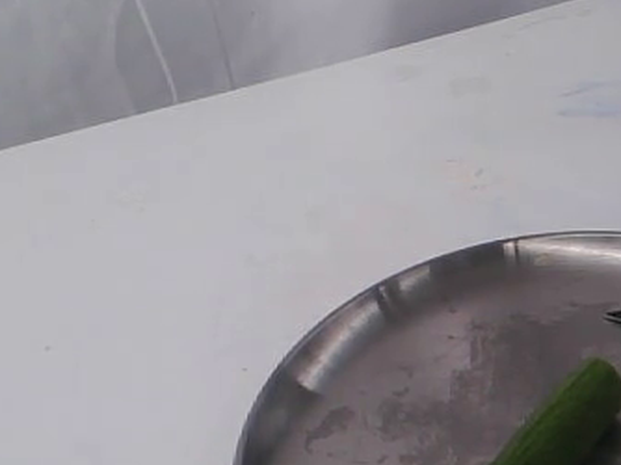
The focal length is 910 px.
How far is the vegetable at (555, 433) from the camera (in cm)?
33.8
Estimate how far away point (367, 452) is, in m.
0.352
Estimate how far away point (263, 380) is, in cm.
39.8
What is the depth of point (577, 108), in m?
0.595
